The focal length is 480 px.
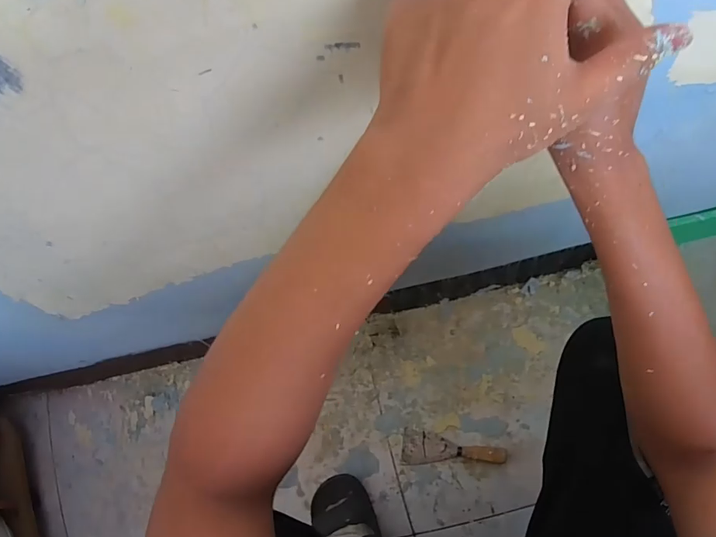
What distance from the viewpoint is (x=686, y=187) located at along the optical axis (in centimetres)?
56.9

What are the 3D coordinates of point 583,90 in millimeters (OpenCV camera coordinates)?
(96, -80, 183)

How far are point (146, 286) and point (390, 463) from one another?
0.480m

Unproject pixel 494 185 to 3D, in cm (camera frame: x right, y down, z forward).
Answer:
(15.4, -9.5, 52.4)

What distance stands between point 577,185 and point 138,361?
892 mm

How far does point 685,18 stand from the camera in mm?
277

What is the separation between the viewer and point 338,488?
0.739m

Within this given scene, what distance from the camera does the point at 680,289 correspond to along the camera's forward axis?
25.6 cm

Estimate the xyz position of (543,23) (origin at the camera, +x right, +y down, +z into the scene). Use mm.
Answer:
(74, -107, 174)

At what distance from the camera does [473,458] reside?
727mm

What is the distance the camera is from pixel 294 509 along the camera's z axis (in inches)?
30.29

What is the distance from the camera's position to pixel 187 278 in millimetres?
594

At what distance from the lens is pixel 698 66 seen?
335 millimetres

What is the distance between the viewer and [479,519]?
696mm
